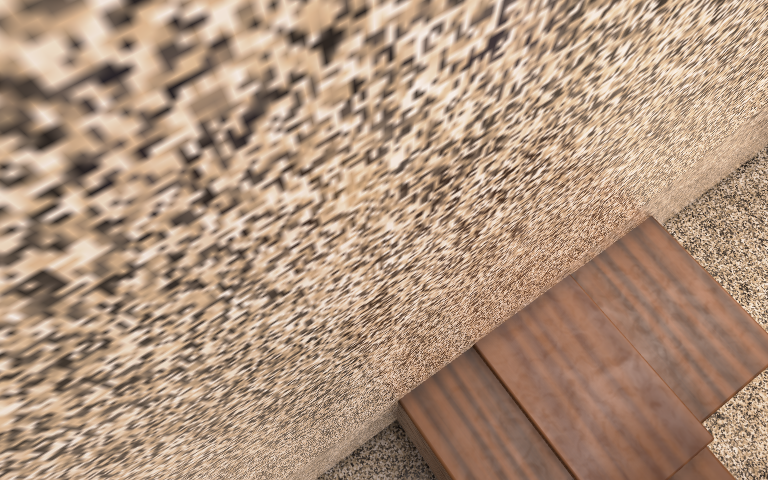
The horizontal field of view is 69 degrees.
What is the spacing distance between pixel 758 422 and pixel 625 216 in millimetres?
1002

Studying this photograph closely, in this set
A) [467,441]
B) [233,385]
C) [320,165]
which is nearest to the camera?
[320,165]

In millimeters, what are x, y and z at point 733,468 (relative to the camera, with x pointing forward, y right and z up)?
(1530, 959, -627)

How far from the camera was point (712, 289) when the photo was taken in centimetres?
126.0

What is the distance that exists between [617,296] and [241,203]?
1206mm

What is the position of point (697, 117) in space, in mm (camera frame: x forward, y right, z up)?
(653, 367, 143)

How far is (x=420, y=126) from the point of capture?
0.249 meters

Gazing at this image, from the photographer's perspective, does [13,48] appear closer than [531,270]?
Yes

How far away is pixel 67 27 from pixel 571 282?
4.077 feet

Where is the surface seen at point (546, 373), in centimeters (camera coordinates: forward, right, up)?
(117.6, 34.3, -28.1)

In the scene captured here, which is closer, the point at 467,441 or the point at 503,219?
the point at 503,219

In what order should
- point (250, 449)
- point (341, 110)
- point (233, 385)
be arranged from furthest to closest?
point (250, 449)
point (233, 385)
point (341, 110)

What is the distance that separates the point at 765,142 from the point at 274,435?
69.55 inches

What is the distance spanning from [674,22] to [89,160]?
1.117 ft

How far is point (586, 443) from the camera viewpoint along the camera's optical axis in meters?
1.121

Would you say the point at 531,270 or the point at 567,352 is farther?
the point at 567,352

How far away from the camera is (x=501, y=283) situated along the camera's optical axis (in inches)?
29.79

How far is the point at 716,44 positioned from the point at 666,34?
0.129 metres

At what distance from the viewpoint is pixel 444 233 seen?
404 mm

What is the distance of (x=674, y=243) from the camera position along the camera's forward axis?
1.305 meters

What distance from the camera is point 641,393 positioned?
1.157m

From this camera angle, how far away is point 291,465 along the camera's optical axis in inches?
37.66

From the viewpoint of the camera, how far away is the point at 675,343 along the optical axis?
1215mm
